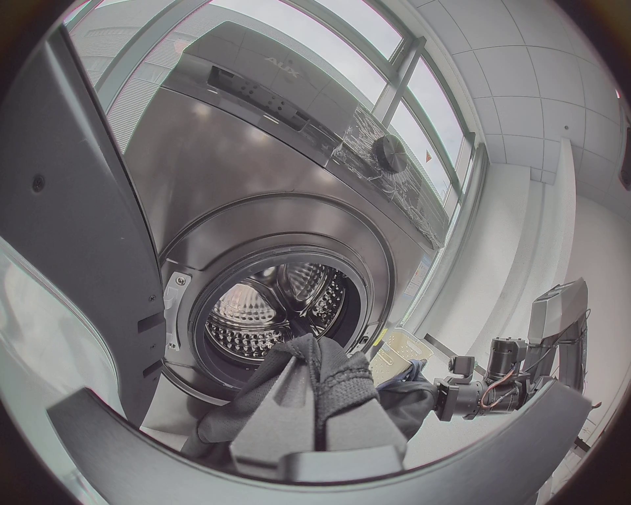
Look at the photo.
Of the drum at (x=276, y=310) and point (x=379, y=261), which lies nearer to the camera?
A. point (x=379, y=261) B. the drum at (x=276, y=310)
A
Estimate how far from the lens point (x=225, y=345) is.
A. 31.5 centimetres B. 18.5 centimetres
A
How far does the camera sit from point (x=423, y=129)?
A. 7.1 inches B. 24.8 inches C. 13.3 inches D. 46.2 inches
D
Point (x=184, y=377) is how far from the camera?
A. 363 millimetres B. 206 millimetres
B
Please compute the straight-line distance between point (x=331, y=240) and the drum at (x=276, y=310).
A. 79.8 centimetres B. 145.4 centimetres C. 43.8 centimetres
C
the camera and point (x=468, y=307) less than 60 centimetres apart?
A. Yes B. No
B
